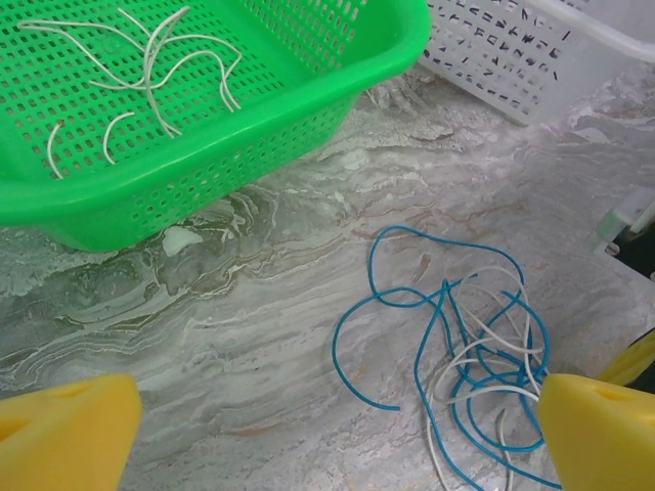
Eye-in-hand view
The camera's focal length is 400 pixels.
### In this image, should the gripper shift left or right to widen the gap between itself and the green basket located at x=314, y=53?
right

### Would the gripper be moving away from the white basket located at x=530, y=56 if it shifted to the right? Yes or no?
No.

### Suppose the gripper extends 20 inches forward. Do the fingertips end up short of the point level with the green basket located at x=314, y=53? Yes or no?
No.

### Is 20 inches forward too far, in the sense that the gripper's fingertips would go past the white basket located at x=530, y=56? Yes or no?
Yes.

